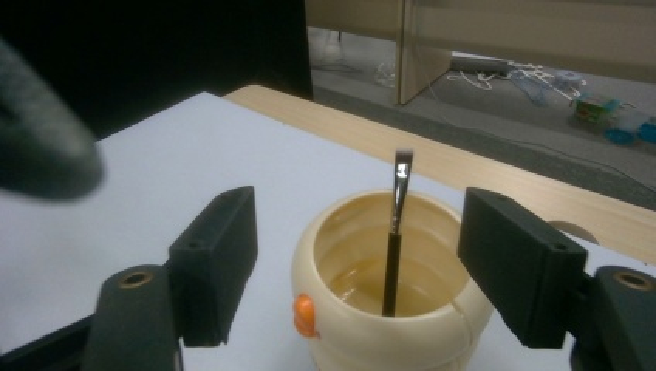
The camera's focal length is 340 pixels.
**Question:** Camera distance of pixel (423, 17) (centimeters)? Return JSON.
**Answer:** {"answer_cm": 156.6}

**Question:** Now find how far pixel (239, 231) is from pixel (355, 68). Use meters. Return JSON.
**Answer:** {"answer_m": 2.415}

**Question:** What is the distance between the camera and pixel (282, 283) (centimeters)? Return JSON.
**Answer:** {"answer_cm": 27.6}

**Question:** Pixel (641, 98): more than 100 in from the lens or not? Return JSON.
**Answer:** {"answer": false}

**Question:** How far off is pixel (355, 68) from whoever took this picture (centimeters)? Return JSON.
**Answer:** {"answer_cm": 234.3}

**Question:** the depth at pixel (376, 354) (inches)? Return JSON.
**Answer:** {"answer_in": 5.6}

